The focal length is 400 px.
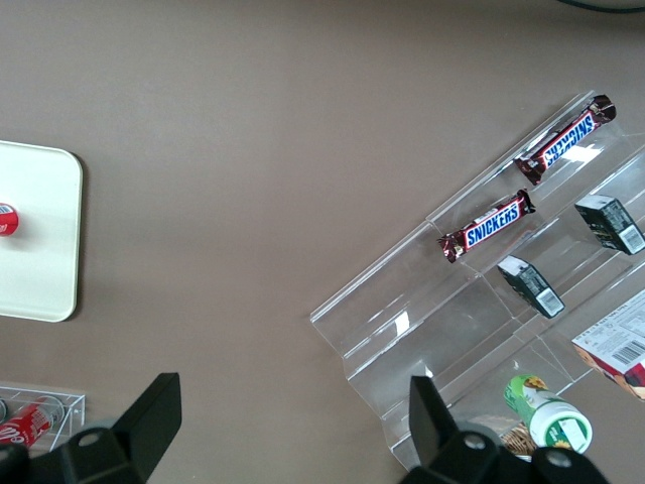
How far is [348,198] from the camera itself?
0.60 m

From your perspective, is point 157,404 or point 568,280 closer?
point 157,404

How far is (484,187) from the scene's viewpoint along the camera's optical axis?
1.923 ft

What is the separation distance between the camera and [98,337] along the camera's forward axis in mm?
628

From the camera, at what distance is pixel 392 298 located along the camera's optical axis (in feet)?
1.98

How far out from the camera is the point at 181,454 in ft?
2.14

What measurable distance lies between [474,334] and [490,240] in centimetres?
15.0

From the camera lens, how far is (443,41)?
0.56m

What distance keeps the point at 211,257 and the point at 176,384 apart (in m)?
0.49

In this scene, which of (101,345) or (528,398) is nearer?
(528,398)

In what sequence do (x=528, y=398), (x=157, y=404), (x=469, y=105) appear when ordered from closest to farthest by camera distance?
(x=157, y=404) → (x=528, y=398) → (x=469, y=105)

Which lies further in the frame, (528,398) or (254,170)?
(254,170)

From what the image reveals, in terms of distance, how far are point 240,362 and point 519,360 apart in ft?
1.40

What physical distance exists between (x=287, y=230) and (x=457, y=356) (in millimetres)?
325

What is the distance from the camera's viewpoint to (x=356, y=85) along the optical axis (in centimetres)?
57.3

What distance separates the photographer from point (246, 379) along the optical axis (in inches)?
24.92

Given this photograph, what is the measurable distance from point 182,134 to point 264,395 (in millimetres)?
419

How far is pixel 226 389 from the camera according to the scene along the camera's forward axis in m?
0.64

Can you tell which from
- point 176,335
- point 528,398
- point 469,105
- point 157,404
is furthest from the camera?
point 176,335

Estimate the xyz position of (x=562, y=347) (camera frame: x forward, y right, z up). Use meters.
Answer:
(0.587, 0.341, -0.158)

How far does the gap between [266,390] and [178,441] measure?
0.544 ft

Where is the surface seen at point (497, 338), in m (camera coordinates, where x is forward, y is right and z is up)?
(0.612, 0.257, -0.151)

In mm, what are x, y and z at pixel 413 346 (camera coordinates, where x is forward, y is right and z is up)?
(616, 131, -165)
